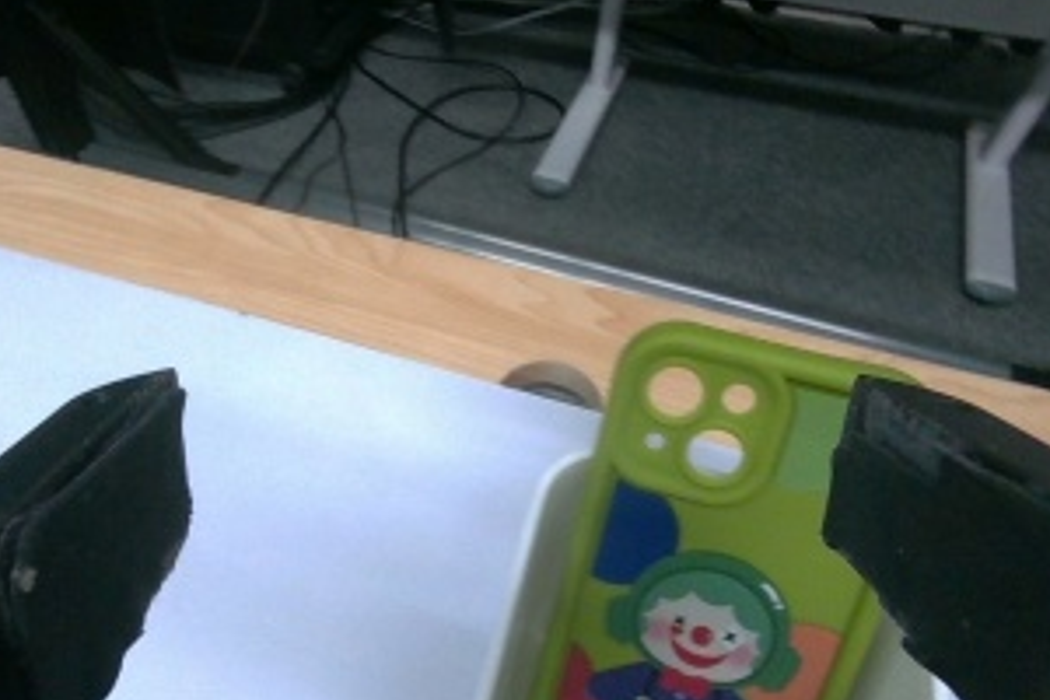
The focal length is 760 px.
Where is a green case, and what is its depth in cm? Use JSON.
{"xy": [715, 614], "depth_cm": 19.7}
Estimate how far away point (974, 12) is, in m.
1.295
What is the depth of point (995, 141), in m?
1.389
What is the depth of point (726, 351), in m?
0.178
